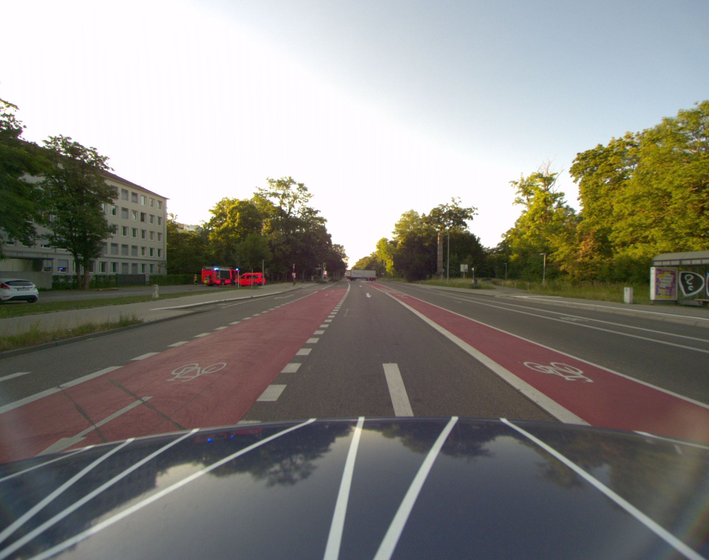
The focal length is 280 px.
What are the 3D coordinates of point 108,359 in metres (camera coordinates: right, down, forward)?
(-5.32, 1.72, 6.15)

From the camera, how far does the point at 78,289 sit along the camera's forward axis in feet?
109

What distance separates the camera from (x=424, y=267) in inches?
2551

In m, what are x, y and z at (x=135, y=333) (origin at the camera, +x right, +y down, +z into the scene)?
(-7.02, 1.73, 9.07)

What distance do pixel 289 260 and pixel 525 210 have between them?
4817 cm

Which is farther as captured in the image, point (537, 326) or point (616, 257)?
point (616, 257)

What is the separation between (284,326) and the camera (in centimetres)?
956

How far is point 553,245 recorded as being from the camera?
32.1 meters

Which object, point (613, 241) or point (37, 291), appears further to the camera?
point (613, 241)

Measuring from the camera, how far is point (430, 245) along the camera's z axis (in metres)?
68.3

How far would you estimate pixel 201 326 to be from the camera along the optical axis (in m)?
10.1

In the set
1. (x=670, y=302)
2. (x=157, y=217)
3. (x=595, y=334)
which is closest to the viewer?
(x=595, y=334)

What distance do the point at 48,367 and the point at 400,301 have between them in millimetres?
14592

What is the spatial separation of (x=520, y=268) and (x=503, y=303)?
4991 centimetres

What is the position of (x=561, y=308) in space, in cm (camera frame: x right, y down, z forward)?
(1169, 160, 1527)

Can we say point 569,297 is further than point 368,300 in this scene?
Yes

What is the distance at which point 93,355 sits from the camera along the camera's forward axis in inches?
258

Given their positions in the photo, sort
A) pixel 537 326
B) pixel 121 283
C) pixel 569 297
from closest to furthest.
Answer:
pixel 537 326 → pixel 569 297 → pixel 121 283

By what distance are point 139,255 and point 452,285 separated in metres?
55.9

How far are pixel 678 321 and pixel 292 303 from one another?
17.7 m

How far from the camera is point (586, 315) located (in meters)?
12.4

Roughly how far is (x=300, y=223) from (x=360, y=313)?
45253mm

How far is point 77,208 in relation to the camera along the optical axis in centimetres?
2978
